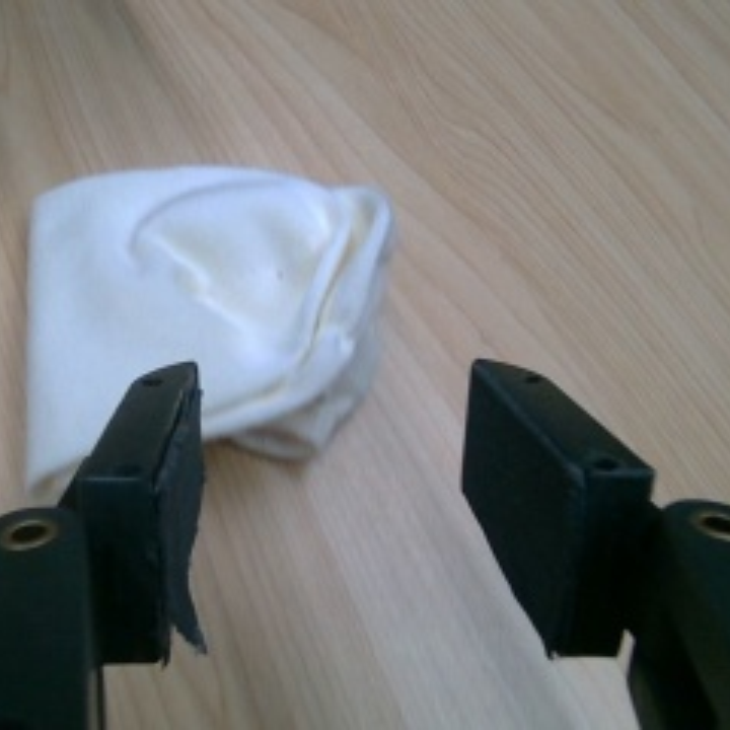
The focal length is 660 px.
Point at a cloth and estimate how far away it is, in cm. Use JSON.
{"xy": [205, 266], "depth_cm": 16.1}
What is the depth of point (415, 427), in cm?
18.4
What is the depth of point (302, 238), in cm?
16.2
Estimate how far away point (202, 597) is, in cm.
15.1
